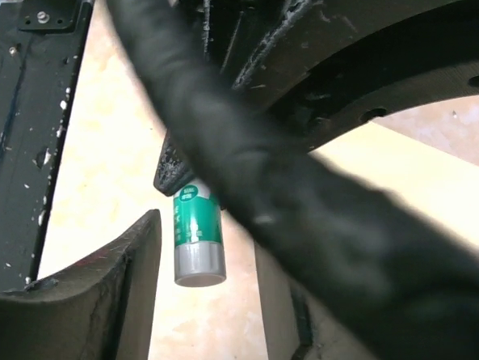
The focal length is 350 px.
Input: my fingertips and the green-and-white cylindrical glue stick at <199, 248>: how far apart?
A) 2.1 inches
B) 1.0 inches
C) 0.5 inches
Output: B
